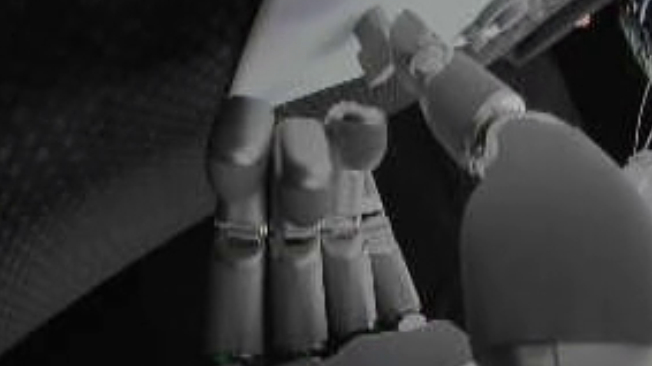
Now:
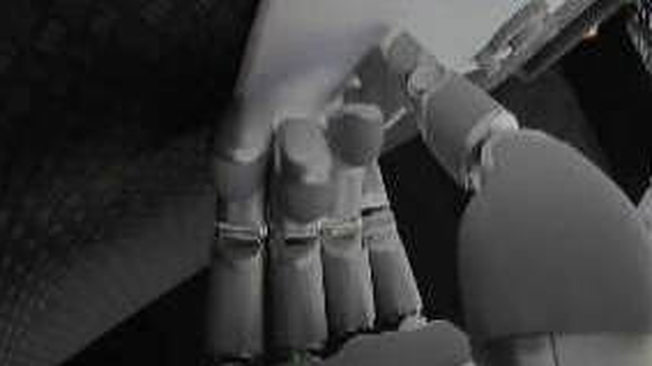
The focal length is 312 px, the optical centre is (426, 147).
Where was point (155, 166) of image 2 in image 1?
[169, 107]
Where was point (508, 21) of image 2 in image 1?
[493, 0]
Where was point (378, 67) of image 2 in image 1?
[373, 28]
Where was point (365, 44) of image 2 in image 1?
[361, 7]
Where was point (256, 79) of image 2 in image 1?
[268, 28]
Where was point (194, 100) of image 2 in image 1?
[212, 45]
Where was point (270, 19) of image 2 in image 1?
out of view
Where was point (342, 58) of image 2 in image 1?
[341, 18]
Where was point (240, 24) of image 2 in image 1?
out of view
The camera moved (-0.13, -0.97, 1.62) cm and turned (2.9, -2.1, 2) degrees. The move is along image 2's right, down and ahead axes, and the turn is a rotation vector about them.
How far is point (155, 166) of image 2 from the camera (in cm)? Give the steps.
Same point in image 1: (169, 107)
Lens distortion: too large to triangulate
Depth by eye ≈ 8.7 cm
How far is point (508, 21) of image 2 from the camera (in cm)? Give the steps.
Same point in image 1: (493, 0)
Lens distortion: too large to triangulate
Depth by eye ≈ 24.3 cm
